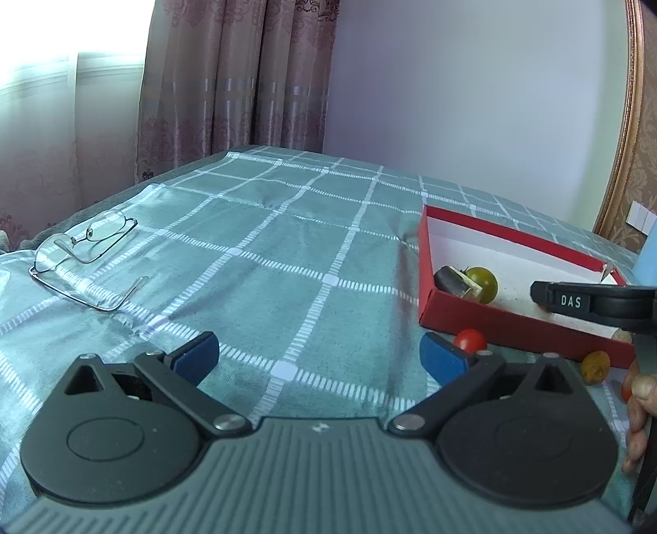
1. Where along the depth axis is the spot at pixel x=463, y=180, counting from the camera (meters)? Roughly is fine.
around 1.09 m
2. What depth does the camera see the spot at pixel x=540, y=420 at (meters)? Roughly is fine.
around 0.05 m
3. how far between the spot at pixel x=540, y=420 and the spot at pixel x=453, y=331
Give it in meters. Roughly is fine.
around 0.16 m
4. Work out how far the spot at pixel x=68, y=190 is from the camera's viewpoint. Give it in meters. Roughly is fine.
around 0.57 m
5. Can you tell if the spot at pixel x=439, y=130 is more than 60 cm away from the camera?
yes
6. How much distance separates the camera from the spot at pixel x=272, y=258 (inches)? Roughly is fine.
around 11 in
